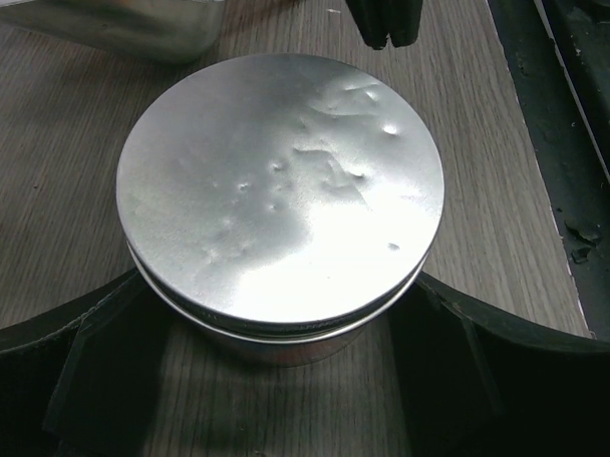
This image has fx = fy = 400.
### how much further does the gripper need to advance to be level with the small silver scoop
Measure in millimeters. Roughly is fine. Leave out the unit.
95

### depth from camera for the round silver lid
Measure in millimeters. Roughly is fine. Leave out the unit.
94

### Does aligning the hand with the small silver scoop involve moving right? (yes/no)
No

